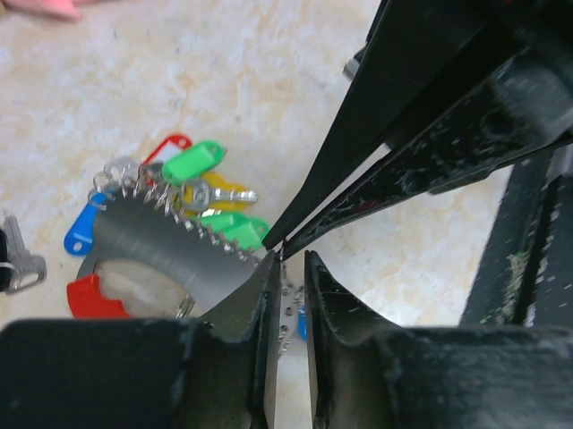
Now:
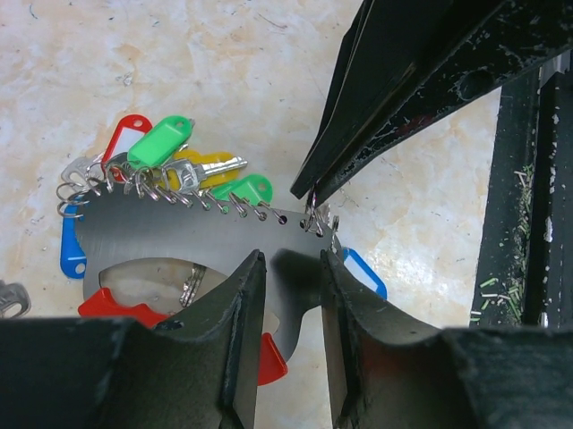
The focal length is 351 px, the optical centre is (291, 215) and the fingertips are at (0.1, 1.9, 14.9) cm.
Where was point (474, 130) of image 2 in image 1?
[476, 210]
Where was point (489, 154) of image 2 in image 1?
[485, 234]
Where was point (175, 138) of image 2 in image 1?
[207, 161]
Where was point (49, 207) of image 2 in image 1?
[84, 196]
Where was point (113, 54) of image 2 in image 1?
[172, 80]
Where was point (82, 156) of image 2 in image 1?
[126, 157]
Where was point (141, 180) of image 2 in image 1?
[163, 194]
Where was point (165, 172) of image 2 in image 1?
[184, 186]
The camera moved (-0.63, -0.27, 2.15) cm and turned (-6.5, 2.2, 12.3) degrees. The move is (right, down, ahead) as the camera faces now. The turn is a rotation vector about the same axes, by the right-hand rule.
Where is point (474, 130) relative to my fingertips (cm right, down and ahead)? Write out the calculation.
Same point in image 1: (476, 210)
Lens distortion: small
Corrected for the turn = (476, 210) rotated by (6.5, -2.2, -12.3) degrees = (452, 133)
Disparity in x = 452 - 474 = -22 px
Pixels from centre = 452 - 291 = 161 px
Depth = (focal length · move right - pixels from centre · move ahead) / disparity = (351 · (-0.63) - 161 · 2.15) / (-22) = (-221.13 - 346.15) / (-22) = -567.28 / (-22) = 25.8 cm
Right of the camera ≈ 13.6 cm
Down from the camera ≈ -6.3 cm
From the fingertips = (right, down, depth) - fingertips = (13.6, -6.3, 25.8) - (0.1, 1.9, 14.9) = (13.5, -8.2, 10.9) cm
Between the fingers? no
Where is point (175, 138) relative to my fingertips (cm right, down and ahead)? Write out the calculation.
Same point in image 1: (207, 161)
Lens distortion: small
Corrected for the turn = (207, 161) rotated by (6.5, -2.2, -12.3) degrees = (176, 140)
Disparity in y = 140 - 138 = 2 px, too small to triangulate
Depth by eye ≈ 22.5 cm
Right of the camera = (x - centre x) · depth / focal length = (175 - 291) · 22.5 / 351 = -7.4 cm
Down from the camera = (y - centre y) · depth / focal length = (138 - 215) · 22.5 / 351 = -4.9 cm
From the fingertips = (right, down, depth) - fingertips = (-7.4, -4.9, 22.5) - (0.1, 1.9, 14.9) = (-7.5, -6.8, 7.6) cm
Between the fingers? no
